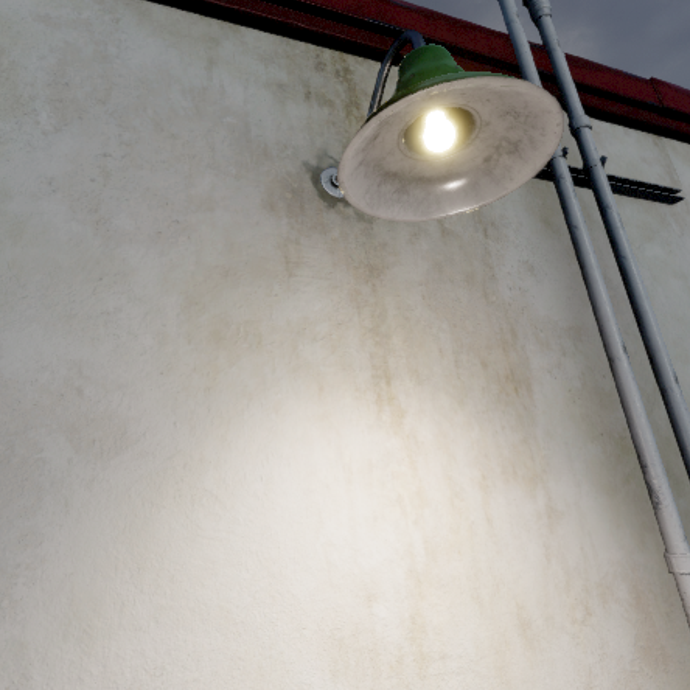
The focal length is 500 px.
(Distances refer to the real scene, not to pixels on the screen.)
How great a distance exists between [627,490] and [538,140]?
1.18 metres

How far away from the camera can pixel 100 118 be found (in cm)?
130

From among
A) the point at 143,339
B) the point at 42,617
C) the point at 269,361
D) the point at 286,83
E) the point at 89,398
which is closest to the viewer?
the point at 42,617

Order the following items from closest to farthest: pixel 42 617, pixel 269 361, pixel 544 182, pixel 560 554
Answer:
pixel 42 617 < pixel 269 361 < pixel 560 554 < pixel 544 182

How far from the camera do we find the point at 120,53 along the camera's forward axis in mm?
1392

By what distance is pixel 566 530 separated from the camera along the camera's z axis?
153cm

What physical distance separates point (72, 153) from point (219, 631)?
3.98ft

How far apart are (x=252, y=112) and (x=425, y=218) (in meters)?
0.70

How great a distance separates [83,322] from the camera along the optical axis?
1.12 m

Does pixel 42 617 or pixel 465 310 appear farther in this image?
pixel 465 310

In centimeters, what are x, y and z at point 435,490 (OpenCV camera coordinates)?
(24, 39, 139)

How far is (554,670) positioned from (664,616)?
1.47 ft

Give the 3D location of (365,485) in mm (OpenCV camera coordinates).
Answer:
(49, 357, 1305)

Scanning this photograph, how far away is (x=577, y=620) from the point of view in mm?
1448

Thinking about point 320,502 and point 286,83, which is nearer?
point 320,502

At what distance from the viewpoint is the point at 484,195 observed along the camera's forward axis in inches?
48.4

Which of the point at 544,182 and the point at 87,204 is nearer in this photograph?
the point at 87,204

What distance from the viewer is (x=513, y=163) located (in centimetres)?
115

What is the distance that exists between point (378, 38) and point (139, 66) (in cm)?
90

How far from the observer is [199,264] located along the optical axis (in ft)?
4.25

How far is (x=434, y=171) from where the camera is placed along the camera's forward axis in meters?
1.20

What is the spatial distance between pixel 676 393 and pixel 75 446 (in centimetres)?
180

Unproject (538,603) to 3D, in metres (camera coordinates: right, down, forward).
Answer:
(0.51, 0.68, 1.41)
